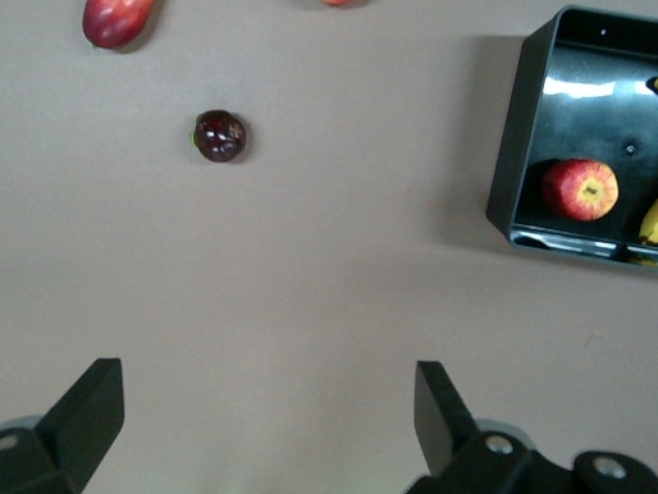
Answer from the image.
| forward reach from the gripper tips to the dark fruit @ x=220, y=135 | 39.9 centimeters |
| shift to point the fingers at the dark fruit @ x=220, y=135 | left 7.8 centimeters, up 9.9 centimeters |
